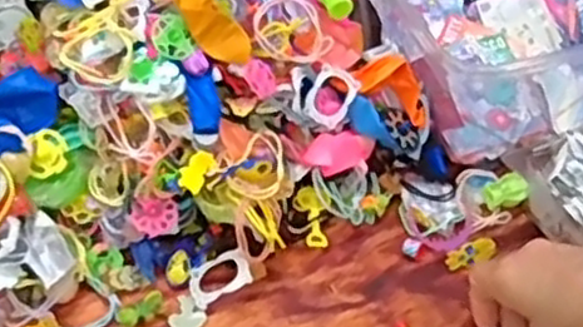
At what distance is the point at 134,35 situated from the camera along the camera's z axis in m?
0.590

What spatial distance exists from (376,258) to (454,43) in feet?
0.705

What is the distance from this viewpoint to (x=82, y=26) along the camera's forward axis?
614mm

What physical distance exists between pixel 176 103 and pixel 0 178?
0.124 metres

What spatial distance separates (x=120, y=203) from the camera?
0.605 m

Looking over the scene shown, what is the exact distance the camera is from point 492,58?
2.363ft

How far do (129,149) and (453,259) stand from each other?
242 millimetres

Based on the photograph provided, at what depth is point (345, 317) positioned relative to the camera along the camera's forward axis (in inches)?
23.37

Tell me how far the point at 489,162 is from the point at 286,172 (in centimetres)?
16.8

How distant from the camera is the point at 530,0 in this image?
0.763 meters

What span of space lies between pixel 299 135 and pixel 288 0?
10.3 centimetres

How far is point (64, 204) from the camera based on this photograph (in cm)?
60.3

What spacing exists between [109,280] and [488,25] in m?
0.386

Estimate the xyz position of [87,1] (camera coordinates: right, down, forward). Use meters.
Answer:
(-0.144, -0.115, 0.608)

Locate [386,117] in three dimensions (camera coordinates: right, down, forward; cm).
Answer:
(7.4, -3.6, 65.4)

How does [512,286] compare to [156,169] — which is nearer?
[512,286]

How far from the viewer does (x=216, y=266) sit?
0.614 meters

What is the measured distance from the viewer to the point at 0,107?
0.606 meters

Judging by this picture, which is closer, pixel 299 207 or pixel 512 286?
pixel 512 286

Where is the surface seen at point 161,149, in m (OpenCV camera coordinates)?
(-0.091, -0.011, 0.612)
